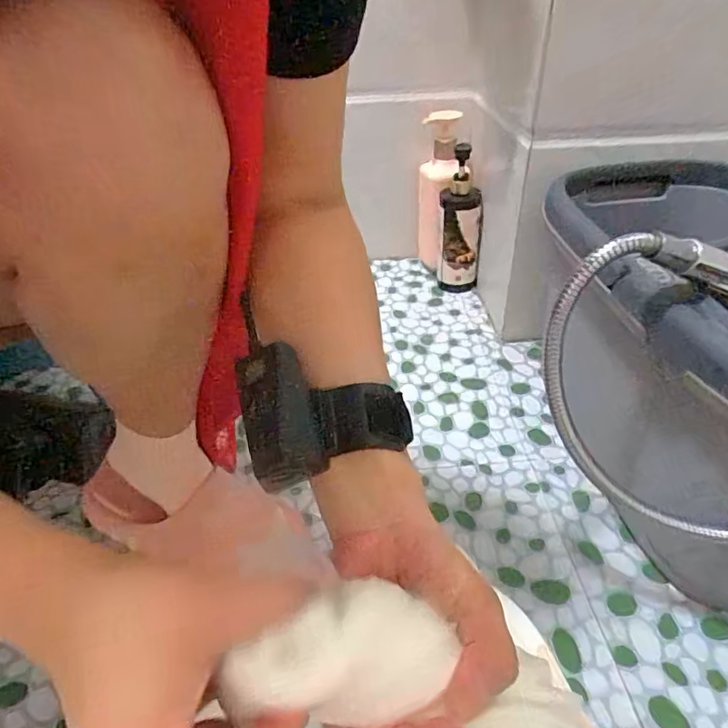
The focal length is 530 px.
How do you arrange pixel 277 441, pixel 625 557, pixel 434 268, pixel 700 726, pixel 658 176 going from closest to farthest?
pixel 277 441
pixel 700 726
pixel 625 557
pixel 658 176
pixel 434 268

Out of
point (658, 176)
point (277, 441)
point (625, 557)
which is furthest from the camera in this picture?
point (658, 176)

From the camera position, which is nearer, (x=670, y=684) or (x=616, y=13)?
(x=670, y=684)

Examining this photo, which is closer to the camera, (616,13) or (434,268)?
(616,13)

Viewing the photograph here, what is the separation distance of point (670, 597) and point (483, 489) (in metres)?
0.195

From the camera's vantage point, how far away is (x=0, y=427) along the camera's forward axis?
0.740ft

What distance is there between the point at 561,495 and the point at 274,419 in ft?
1.417

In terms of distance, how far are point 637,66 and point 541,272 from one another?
0.284 m

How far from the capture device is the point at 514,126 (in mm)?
670

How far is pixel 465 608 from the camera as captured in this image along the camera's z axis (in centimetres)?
22.6

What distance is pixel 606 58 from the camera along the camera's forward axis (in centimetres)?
70.1

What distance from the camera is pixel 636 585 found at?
49.8cm

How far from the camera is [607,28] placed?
701mm

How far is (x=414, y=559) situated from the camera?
24.2 cm

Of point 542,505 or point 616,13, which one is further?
point 616,13

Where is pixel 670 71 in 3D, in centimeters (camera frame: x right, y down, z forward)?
(37.5, -35.7, 65.4)

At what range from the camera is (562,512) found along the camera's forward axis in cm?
56.5

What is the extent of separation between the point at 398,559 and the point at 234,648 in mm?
88

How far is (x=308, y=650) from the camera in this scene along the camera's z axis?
17.7 centimetres

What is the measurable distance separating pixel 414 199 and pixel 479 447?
481 mm

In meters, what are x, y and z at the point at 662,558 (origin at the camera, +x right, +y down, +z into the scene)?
(0.284, 0.185, 0.509)

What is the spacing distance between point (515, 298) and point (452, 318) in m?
0.128

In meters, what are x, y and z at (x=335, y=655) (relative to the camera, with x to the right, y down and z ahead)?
(-0.010, 0.099, 0.181)
